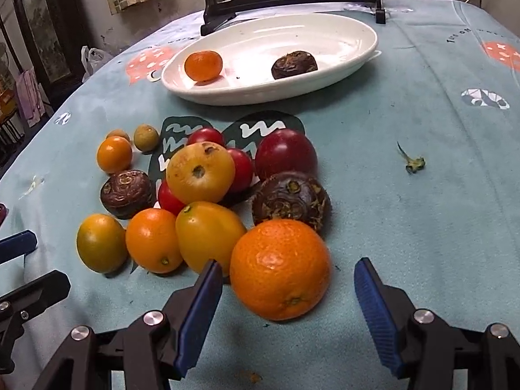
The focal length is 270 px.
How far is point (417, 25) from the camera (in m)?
0.35
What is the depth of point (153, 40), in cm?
52.0
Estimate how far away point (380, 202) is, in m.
0.16
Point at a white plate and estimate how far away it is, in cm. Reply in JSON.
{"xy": [341, 44], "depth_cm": 30.8}
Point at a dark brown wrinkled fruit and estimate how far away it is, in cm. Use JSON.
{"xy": [297, 62], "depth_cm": 23.0}
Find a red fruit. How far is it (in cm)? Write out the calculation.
Pixel: (285, 150)
Edge pixels: (255, 156), (314, 150)
Span in the image = √((314 − 255)² + (156 − 150)²) = 59 px
Actual span ≈ 3.6 cm
Depth = focal length × actual span / span in the image = 270 × 3.6 / 59 = 16.5 cm
